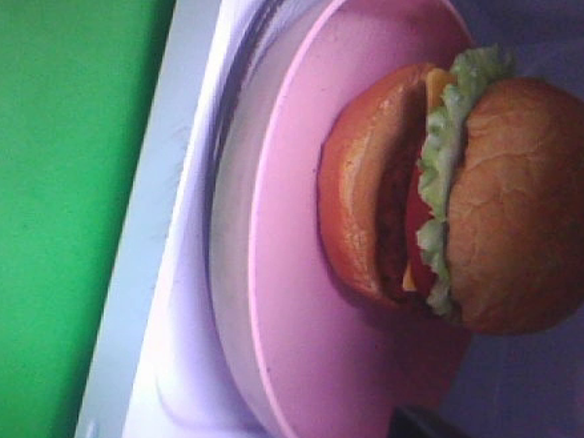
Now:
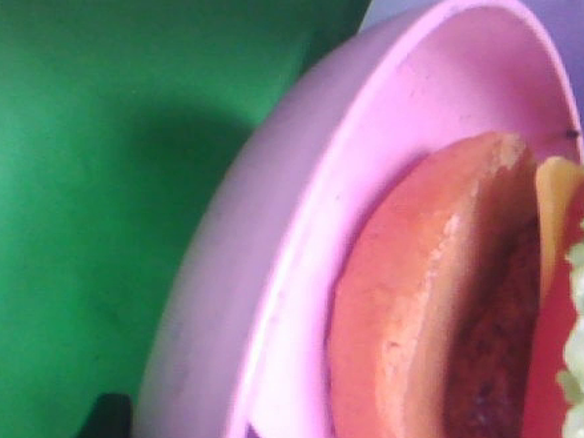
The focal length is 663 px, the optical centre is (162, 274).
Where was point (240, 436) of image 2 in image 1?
moved
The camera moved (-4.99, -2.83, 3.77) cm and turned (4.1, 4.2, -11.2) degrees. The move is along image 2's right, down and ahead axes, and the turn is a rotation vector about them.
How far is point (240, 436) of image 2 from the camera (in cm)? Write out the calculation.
Match in image 1: it moved, so can't triangulate
Depth ≈ 8.4 cm
